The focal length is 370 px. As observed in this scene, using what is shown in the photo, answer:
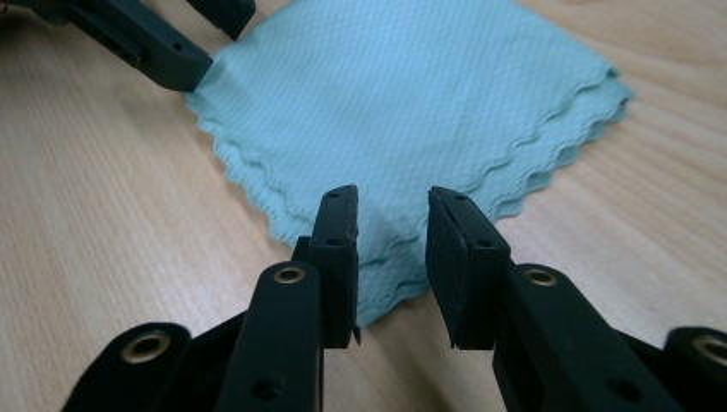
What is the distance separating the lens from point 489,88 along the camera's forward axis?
0.141m

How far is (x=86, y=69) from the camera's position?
174mm

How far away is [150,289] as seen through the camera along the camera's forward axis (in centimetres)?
12.0

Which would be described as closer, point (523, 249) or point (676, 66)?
point (523, 249)

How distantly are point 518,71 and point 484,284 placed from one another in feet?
0.338

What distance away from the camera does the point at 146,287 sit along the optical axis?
0.394 feet

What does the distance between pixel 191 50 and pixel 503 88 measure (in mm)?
115

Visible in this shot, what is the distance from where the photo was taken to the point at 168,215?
132 mm

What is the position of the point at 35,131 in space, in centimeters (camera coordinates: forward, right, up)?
(15.8, -14.0, 3.2)

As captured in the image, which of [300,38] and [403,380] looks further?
[300,38]

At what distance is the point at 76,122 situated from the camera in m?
0.158

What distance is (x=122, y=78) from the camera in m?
0.168

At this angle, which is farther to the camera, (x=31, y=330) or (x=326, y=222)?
(x=31, y=330)

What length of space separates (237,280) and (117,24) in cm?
9.5

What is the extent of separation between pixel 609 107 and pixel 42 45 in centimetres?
25.8

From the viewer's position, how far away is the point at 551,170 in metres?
0.126

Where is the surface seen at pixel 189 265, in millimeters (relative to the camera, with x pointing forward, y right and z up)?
(123, -57, -20)
